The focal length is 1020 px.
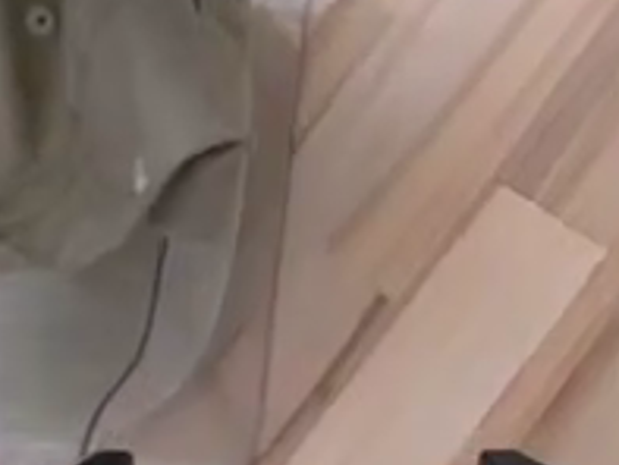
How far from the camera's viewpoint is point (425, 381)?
1.061 feet

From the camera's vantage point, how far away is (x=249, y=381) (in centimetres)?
35.0

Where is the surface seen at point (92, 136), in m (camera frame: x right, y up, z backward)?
(-0.061, 0.026, -0.283)

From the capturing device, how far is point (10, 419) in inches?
15.03

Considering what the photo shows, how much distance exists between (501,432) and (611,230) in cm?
6.8

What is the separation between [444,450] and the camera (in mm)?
314

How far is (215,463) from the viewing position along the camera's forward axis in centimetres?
34.6

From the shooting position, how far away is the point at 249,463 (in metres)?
0.341

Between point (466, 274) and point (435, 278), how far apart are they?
0.010m

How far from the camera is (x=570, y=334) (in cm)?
30.9

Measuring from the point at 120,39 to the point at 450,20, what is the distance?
0.126 metres

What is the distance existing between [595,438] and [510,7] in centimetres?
14.3

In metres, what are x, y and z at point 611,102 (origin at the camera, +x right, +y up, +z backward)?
(0.091, 0.039, -0.325)

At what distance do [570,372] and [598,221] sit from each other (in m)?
0.046

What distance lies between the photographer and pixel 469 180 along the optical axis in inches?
13.26

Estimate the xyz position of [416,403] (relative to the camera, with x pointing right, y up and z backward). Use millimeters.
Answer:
(33, -54, -323)

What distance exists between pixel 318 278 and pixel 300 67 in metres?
0.080

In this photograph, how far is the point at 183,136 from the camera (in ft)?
0.897
